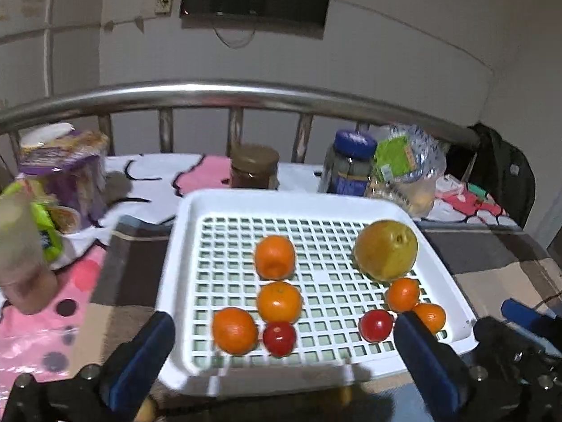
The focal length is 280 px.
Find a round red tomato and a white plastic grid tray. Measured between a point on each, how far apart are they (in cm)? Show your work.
Round red tomato: at (278, 336), depth ≈ 20.2 cm
White plastic grid tray: at (209, 271), depth ≈ 27.6 cm
Difference across the image ≈ 8.3 cm
Depth difference = 27.6 - 20.2 = 7.4 cm
Straight-line distance = sqrt(difference across the image^2 + depth difference^2) = sqrt(8.3^2 + 7.4^2) = 11.1 cm
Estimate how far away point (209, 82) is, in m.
0.46
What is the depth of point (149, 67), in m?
1.19
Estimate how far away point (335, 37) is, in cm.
124.0
